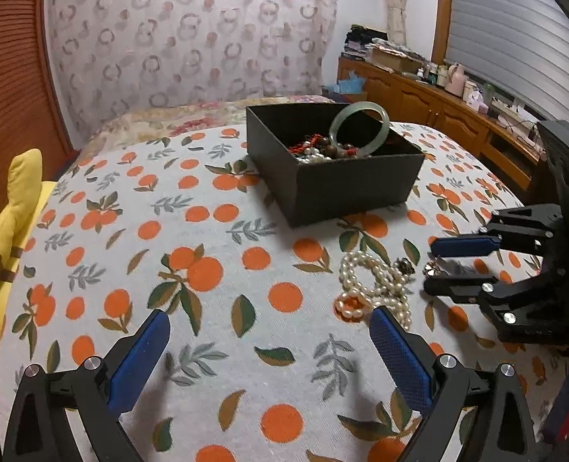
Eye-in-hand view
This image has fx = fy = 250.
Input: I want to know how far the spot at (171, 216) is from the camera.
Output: 19 cm
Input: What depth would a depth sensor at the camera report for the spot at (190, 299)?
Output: 14 cm
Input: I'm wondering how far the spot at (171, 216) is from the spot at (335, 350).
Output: 16 cm
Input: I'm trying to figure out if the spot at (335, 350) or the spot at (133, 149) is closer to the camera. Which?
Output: the spot at (335, 350)
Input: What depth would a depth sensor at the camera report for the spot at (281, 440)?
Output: 9 cm
